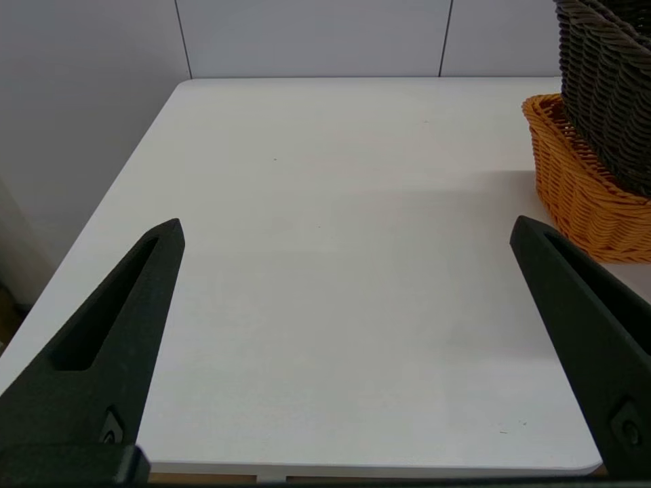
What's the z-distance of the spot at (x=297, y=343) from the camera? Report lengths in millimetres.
Depth: 327 mm.
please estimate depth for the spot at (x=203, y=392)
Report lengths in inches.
The depth is 11.7 in.
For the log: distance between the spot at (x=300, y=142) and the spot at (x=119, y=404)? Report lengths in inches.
Just about 19.3 in.
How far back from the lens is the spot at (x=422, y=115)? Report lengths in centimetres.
Around 60.2 cm.
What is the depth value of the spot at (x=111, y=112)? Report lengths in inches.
The depth is 28.1 in.
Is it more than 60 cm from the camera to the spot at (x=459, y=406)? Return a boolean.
False
